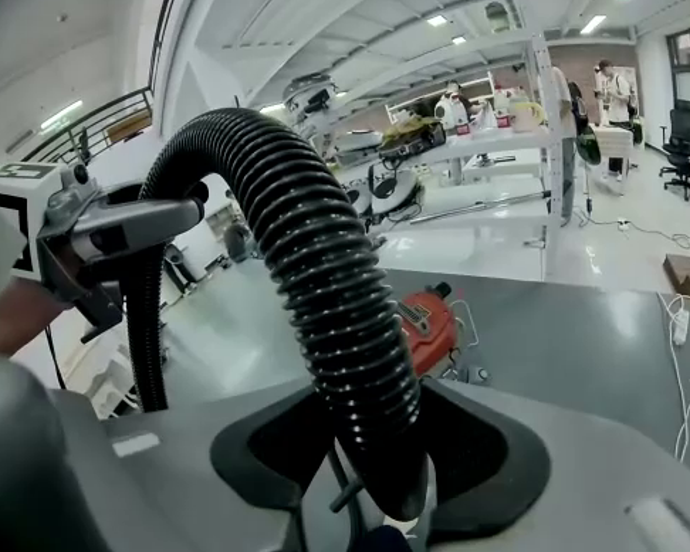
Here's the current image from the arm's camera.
**Under 0.1 ft from the camera, point (349, 277)?**
no

**How much distance lies between point (185, 199) and point (349, 277), point to point?**
0.5 ft

**In this photo, does point (185, 199) lie less than 0.19 ft from the point the shot was taken from?**
no

**How much more distant from the viewpoint is point (219, 257) than point (283, 84)?**
10.4 ft

**Let me know the depth of point (450, 236).**
5.8 ft

**From this vantage point, how far off is point (254, 291)?**
8.0 ft

**please estimate depth for point (222, 312)**
7.9 ft

